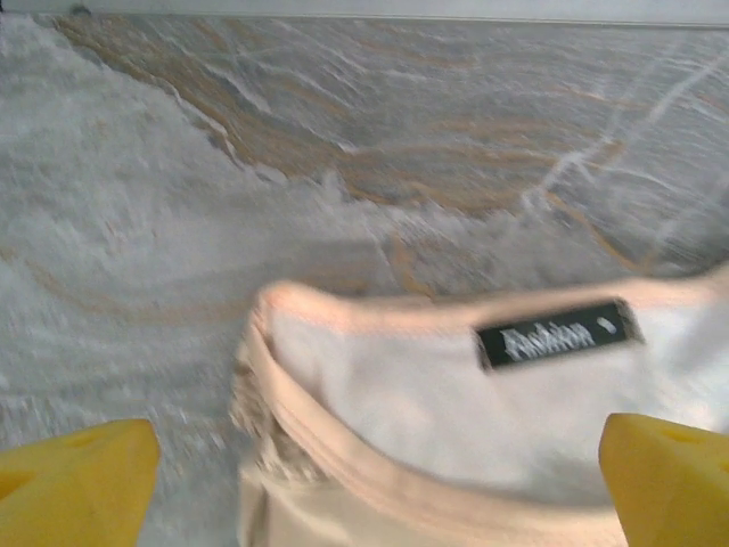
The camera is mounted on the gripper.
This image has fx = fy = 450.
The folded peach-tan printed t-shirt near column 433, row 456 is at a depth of 0.139 metres.
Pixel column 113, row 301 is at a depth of 0.181 metres.
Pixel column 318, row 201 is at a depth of 0.184 metres.
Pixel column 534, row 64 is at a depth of 0.188 metres.
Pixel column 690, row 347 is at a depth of 0.148 metres.
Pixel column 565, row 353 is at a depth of 0.145 metres.
